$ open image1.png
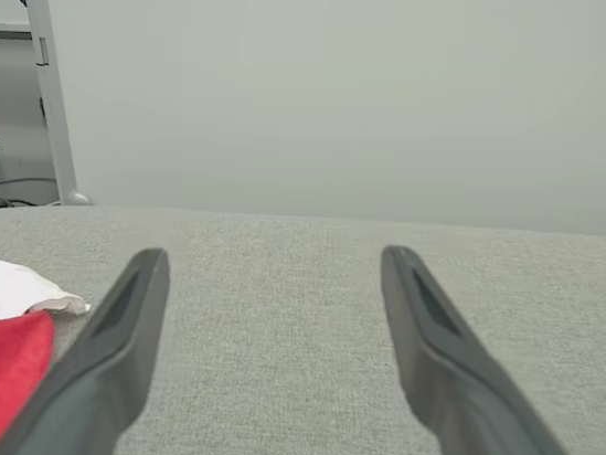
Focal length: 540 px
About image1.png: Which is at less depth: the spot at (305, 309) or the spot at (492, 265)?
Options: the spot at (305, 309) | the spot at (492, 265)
the spot at (305, 309)
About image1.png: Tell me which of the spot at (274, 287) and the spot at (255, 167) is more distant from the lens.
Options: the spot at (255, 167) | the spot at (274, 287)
the spot at (255, 167)
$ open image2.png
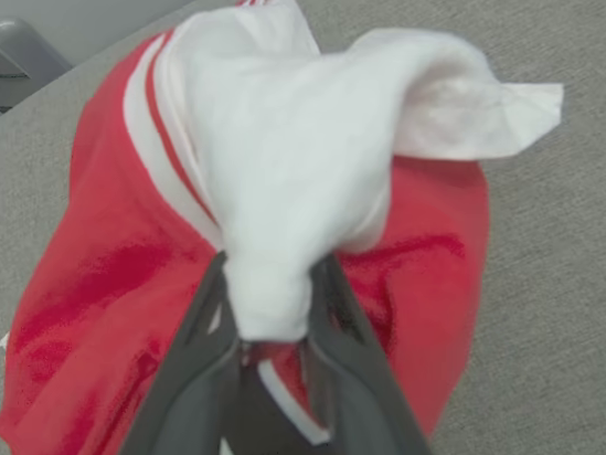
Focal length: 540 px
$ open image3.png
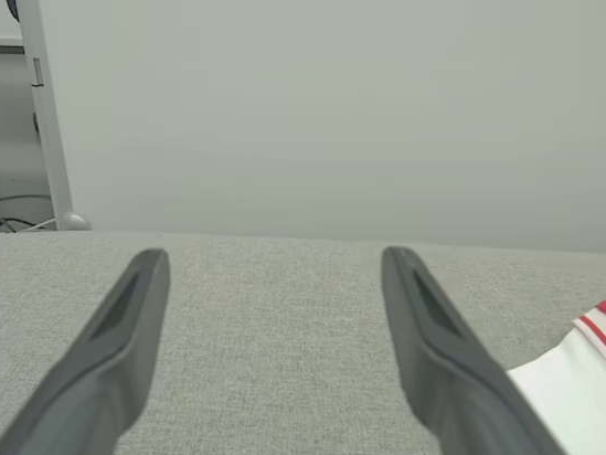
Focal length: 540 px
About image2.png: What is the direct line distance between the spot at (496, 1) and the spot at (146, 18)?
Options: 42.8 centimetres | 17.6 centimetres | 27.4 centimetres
42.8 centimetres
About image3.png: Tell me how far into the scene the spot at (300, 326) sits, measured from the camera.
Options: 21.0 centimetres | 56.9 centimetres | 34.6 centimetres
34.6 centimetres
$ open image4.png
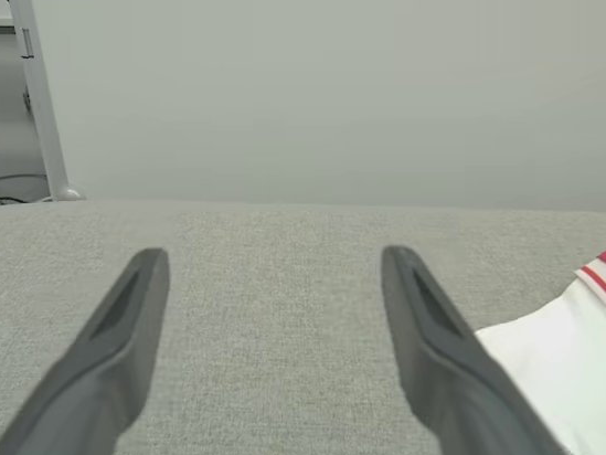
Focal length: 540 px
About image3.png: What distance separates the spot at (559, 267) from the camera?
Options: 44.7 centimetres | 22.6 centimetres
44.7 centimetres
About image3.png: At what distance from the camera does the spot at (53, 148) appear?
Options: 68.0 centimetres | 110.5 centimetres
68.0 centimetres
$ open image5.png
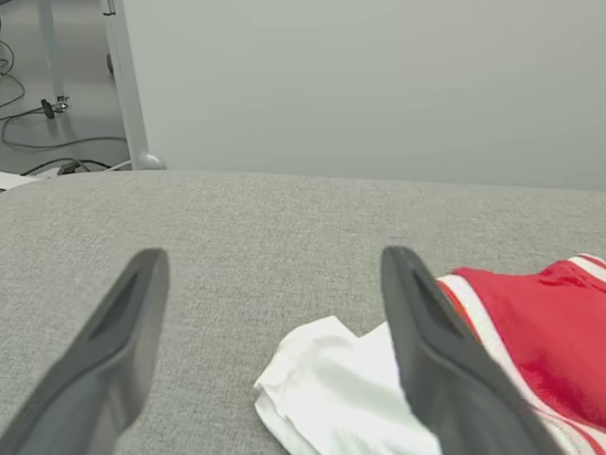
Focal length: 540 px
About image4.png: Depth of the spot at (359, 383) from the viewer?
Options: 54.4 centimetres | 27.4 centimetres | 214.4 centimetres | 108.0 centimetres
27.4 centimetres
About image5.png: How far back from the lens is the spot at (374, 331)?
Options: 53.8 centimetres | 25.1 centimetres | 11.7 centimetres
25.1 centimetres
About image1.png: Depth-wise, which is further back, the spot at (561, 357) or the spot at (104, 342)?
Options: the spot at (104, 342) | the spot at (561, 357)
the spot at (561, 357)
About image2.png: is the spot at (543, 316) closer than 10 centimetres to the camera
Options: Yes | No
No
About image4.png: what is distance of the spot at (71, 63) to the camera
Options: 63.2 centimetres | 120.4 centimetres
63.2 centimetres
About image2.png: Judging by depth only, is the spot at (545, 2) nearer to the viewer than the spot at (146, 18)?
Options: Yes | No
Yes
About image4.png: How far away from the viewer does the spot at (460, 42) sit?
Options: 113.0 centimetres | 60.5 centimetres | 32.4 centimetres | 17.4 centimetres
60.5 centimetres
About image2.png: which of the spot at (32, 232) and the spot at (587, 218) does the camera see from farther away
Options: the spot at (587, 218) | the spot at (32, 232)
the spot at (32, 232)
